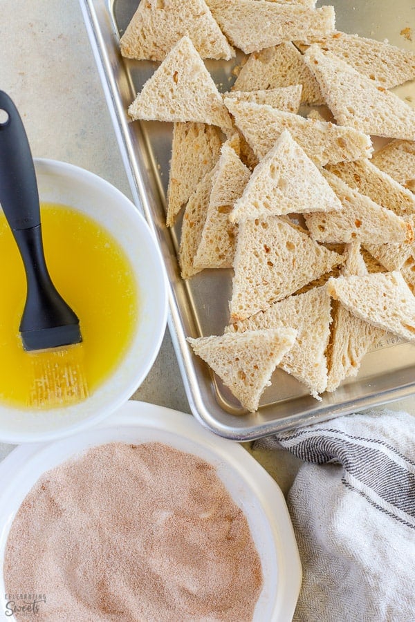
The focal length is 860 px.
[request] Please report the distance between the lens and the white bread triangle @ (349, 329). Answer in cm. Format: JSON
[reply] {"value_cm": 61.0}
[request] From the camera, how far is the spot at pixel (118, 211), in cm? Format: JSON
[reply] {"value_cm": 53.0}
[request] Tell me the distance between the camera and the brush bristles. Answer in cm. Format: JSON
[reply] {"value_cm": 54.0}
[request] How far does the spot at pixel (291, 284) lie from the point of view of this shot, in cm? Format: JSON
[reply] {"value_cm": 60.5}
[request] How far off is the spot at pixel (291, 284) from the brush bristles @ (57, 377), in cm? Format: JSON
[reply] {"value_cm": 17.7}
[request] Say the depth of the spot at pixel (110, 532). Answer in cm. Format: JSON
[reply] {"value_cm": 61.1}
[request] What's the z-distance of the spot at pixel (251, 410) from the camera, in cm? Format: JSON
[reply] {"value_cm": 60.4}
